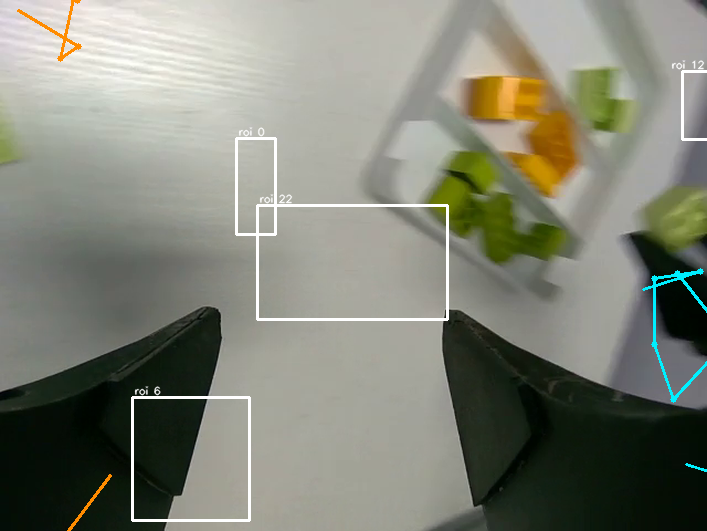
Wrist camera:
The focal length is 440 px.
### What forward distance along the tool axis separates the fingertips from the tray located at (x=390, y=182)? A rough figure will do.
About 20 centimetres.

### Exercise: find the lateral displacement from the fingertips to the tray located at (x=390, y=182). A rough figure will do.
Probably 4 centimetres right.

